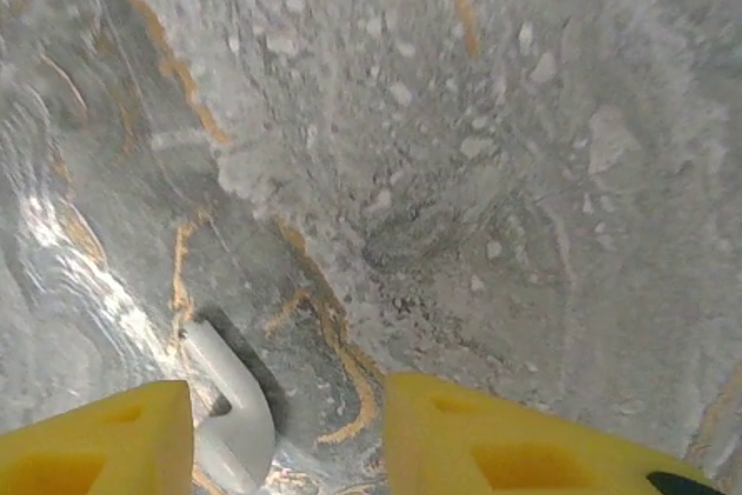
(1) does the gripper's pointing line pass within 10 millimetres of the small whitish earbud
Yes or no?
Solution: No
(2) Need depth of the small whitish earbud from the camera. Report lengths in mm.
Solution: About 125 millimetres
